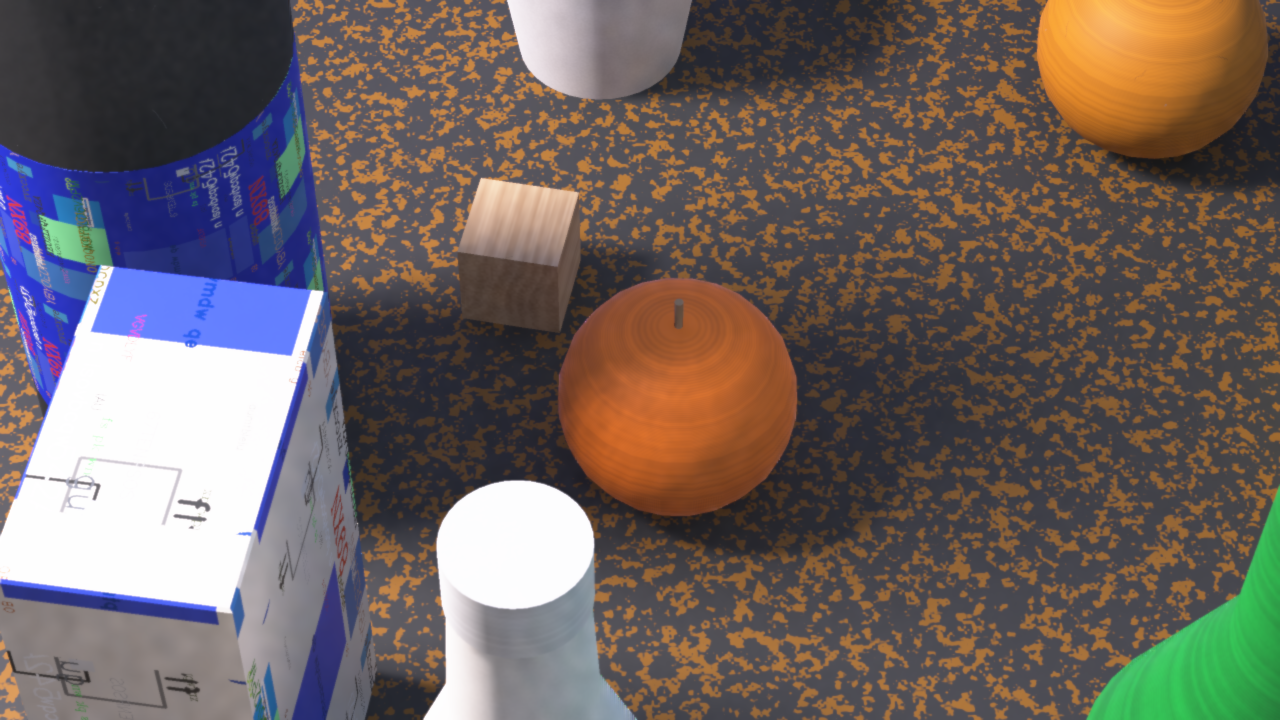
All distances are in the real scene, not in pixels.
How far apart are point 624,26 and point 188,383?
297 mm

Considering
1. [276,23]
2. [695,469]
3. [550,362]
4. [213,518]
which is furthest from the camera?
[550,362]

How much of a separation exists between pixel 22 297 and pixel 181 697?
0.169 m

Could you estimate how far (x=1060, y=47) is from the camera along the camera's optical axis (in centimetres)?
88.9

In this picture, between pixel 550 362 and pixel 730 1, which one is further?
pixel 730 1

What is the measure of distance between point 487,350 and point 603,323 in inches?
3.09

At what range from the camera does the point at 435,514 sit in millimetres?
830

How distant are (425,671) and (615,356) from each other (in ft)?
0.341

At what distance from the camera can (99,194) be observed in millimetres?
711

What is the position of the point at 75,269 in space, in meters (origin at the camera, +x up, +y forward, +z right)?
(0.024, 0.736, -0.147)

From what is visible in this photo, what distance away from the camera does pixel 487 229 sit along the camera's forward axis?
85.9cm

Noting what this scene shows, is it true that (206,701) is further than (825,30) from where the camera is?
No

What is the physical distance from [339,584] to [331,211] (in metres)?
0.211

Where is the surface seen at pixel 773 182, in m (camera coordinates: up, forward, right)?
(0.058, 0.914, 0.043)

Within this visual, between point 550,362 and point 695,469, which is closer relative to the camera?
point 695,469

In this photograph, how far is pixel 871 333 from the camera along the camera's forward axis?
87.4 cm

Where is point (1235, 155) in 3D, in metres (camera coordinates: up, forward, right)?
(0.067, 0.922, 0.195)

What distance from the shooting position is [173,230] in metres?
0.725

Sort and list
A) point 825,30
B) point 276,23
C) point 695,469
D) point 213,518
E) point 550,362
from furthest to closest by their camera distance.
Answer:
point 825,30, point 550,362, point 695,469, point 276,23, point 213,518

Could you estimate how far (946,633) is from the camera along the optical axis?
2.635ft

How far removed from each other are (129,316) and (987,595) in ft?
0.908

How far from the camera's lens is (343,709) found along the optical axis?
0.751m

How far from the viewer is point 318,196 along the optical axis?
910mm
